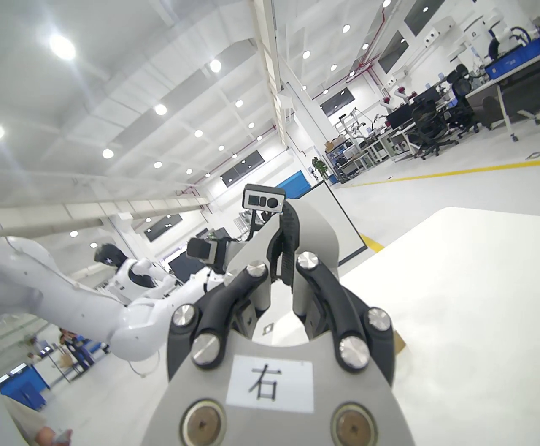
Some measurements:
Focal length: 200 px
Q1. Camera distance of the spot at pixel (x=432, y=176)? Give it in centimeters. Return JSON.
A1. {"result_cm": 279.5}

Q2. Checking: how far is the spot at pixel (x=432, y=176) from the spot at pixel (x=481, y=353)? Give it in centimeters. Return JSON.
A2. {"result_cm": 334.7}

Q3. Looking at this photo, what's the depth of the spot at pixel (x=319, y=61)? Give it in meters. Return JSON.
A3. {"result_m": 5.323}

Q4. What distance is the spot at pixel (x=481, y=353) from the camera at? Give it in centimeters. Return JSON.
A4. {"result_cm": 20.8}

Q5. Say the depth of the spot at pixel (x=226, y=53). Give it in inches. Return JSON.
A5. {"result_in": 150.6}

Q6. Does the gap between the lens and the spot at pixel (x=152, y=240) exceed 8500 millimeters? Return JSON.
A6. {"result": false}

